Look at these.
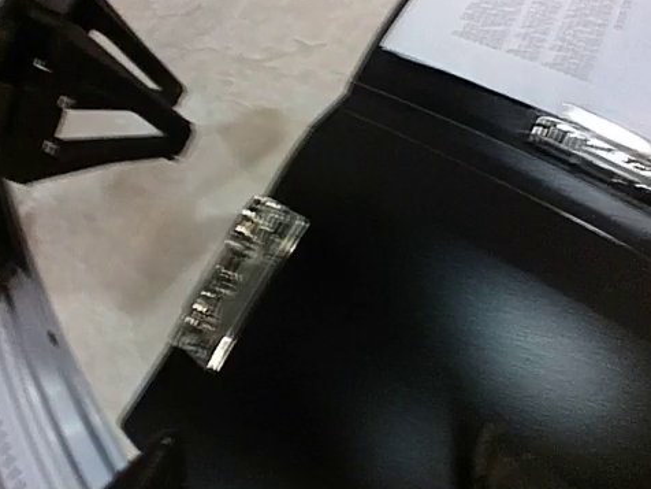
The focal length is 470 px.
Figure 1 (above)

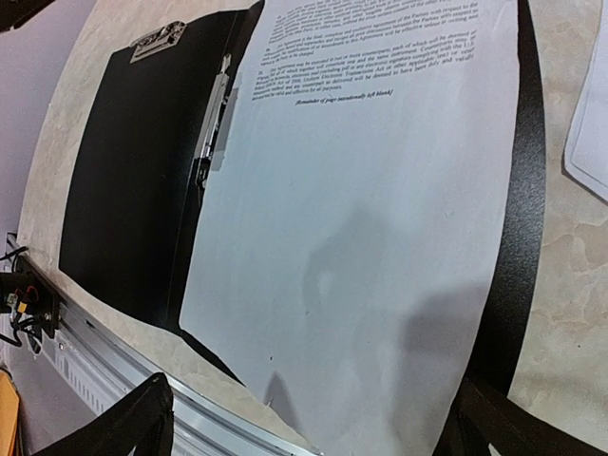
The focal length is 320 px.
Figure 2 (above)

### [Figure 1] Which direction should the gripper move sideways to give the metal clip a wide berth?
Left

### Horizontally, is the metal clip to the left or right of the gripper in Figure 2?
Left

